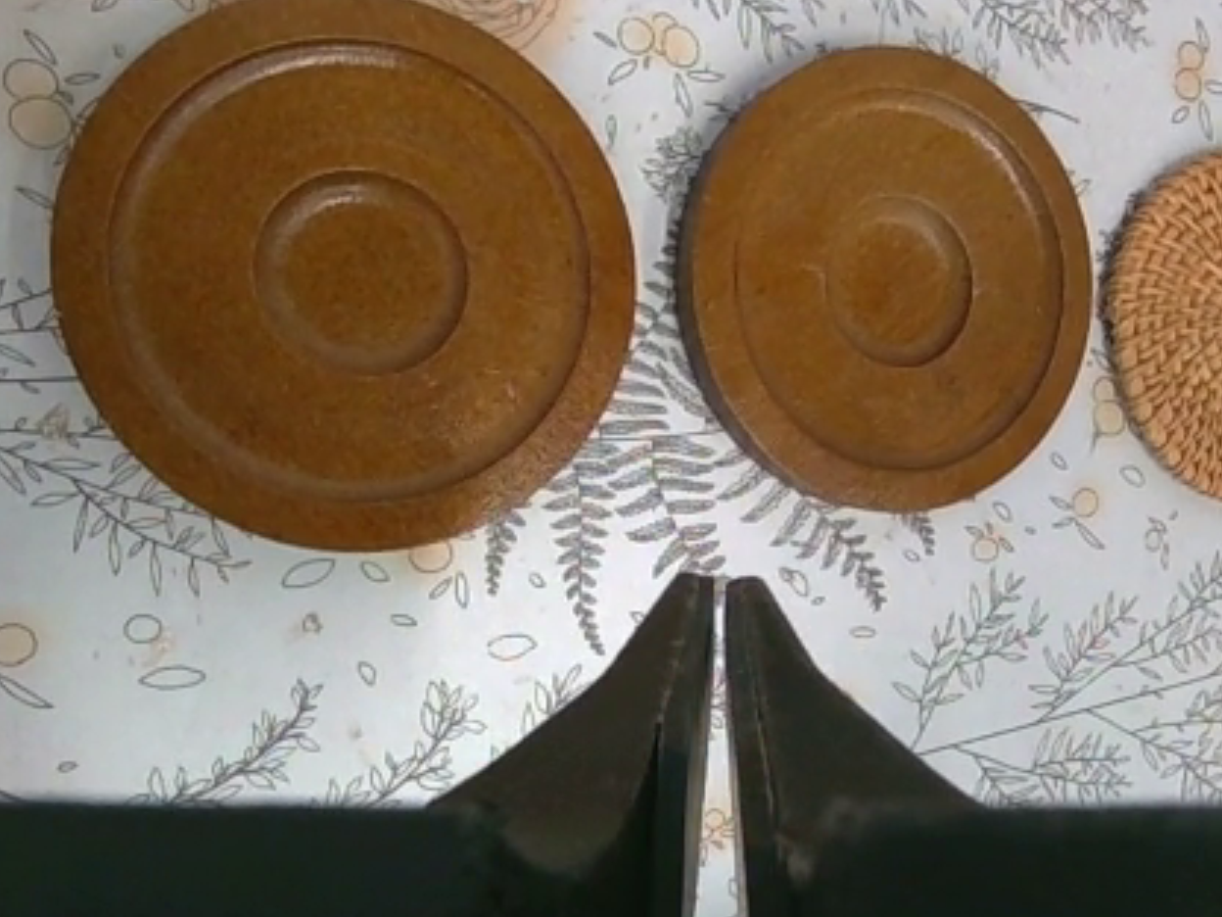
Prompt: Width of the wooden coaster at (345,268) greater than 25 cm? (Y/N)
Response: N.

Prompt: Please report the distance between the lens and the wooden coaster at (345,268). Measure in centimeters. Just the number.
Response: 22.4

